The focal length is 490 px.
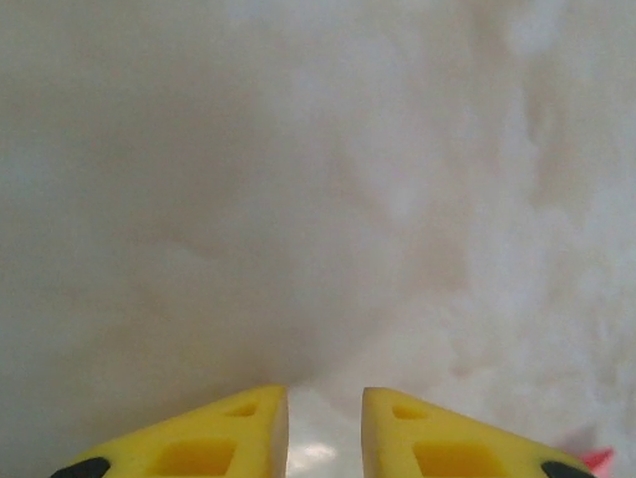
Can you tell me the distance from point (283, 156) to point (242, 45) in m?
0.02

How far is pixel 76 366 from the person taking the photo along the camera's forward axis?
0.252ft

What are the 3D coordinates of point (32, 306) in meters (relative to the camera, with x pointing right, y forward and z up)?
(-0.042, 0.072, -0.010)

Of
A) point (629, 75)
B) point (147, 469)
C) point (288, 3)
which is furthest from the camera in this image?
point (629, 75)

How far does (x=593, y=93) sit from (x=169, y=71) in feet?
0.39

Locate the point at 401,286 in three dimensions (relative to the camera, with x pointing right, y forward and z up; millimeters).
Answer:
(19, 110, -11)

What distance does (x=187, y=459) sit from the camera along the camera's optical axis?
0.07m

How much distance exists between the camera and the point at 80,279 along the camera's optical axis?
0.07m

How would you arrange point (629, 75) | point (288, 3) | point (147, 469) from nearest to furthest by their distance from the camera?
point (147, 469)
point (288, 3)
point (629, 75)

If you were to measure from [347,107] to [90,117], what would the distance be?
4.6 centimetres

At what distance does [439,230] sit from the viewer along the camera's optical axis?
0.11 m

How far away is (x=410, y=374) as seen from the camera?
11.6 cm

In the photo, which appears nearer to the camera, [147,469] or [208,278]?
[147,469]

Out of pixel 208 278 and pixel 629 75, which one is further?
pixel 629 75

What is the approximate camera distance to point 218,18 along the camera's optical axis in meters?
0.08

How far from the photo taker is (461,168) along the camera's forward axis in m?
0.11

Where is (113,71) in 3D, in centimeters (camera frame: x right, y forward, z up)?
(-3.1, 7.3, 2.5)

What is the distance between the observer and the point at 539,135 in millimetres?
128

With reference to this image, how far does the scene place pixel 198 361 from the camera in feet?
0.29

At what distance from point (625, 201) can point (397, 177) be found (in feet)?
0.32

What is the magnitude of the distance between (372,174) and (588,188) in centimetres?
8.1

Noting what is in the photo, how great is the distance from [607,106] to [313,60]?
10.2 cm

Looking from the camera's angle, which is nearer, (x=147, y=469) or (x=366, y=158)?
(x=147, y=469)
